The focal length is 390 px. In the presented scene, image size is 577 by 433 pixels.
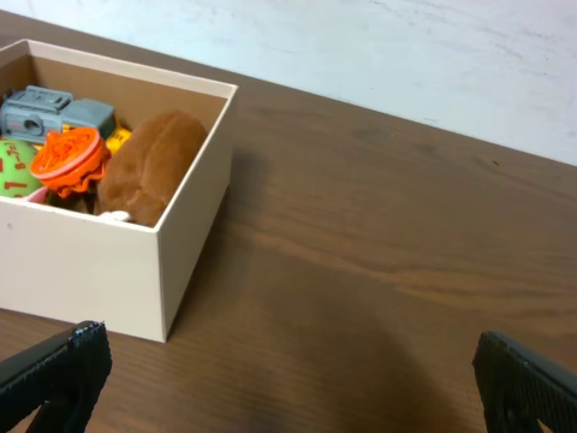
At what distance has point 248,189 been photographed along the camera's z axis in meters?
0.389

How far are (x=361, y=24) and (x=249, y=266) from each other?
0.392 m

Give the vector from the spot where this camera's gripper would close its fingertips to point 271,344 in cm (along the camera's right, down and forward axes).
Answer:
(-1.2, 5.2, 17.0)

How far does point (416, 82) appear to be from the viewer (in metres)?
0.556

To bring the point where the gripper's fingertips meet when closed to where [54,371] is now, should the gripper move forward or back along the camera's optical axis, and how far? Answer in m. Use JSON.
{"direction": "back", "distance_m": 0.019}

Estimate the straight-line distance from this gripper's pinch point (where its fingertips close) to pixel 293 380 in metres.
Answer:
0.168

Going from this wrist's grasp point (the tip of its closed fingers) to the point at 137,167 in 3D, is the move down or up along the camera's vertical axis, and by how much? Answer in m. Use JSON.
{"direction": "up", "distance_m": 0.068}

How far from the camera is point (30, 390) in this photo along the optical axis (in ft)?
0.228

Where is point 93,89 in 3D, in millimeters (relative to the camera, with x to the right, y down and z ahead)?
(-171, -111, 338)

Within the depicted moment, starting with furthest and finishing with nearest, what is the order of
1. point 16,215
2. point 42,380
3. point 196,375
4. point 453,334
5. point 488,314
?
1. point 488,314
2. point 453,334
3. point 196,375
4. point 16,215
5. point 42,380

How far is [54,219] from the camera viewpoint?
18.6 centimetres

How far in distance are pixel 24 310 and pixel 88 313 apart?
0.046 metres

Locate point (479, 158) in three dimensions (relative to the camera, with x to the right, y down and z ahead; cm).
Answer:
(26.2, -8.0, 53.2)

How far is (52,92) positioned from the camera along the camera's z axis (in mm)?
322

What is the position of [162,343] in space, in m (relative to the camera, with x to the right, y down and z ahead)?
(-0.081, 0.082, 0.251)

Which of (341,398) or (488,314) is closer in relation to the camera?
(341,398)

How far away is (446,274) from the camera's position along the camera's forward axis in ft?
1.133

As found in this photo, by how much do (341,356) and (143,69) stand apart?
0.276 metres

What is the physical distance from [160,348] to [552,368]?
0.741 feet

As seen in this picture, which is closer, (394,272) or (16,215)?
(16,215)

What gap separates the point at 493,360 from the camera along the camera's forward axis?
0.089 meters

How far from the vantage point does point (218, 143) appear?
280 mm

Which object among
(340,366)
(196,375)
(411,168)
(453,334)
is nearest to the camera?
(196,375)

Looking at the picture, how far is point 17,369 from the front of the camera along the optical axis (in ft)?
0.231

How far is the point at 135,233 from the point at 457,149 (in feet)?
1.574

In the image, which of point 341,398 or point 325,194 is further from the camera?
point 325,194

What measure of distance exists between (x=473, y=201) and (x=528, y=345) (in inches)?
7.40
